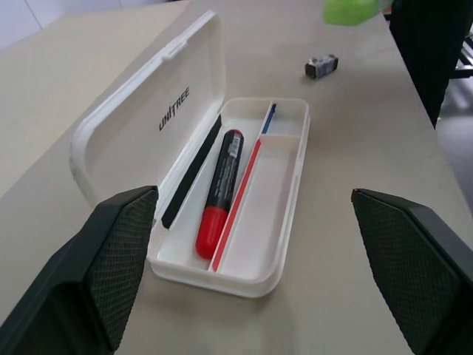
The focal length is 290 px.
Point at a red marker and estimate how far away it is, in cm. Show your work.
Location: (219, 194)
Edge pixels: (209, 191), (232, 197)
Size in pixels = sqrt((232 - 209)^2 + (197 - 191)^2) = 24 px
Physical size: about 1.8 cm
Depth = focal length * physical size / size in pixels = 290 * 1.8 / 24 = 21.8 cm
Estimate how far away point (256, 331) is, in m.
0.159
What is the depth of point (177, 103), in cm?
22.2
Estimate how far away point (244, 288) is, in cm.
17.2
